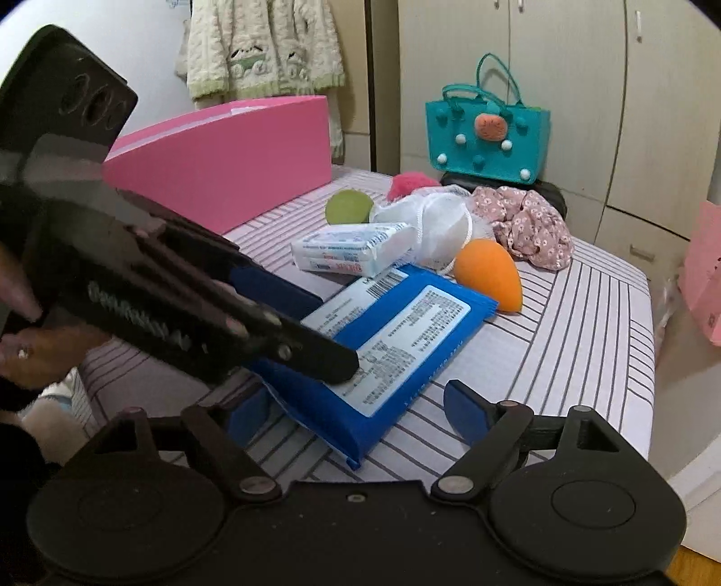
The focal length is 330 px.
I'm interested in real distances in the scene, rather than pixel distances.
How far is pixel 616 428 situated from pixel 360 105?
1.318 m

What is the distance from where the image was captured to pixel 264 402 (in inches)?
4.78

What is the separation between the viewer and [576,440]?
0.065m

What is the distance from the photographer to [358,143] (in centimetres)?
123.1

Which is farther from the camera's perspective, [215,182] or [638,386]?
[215,182]

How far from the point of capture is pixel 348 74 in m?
1.048

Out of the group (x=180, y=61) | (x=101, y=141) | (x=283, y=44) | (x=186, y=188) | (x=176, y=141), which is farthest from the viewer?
(x=180, y=61)

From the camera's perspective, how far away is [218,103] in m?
0.842

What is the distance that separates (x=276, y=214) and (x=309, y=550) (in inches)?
13.00

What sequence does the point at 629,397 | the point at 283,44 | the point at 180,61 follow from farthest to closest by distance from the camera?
the point at 180,61
the point at 283,44
the point at 629,397

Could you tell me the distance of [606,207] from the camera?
77.0 cm

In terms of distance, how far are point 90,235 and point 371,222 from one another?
0.198m

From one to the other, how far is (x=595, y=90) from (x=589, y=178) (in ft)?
0.898

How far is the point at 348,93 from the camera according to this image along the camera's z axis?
1109 millimetres

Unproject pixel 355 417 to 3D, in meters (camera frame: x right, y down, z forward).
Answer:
(0.000, 0.044, 0.137)

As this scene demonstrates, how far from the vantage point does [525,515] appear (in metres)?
0.043

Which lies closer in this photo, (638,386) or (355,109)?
(638,386)

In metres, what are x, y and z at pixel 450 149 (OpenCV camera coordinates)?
(0.251, -0.433, 0.785)

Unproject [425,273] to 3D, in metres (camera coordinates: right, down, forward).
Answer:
(0.044, -0.025, 0.205)

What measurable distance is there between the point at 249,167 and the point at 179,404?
0.754 feet

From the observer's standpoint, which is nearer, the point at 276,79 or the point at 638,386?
the point at 638,386

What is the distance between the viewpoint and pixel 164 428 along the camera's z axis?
0.079m

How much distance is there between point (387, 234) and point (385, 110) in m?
1.010
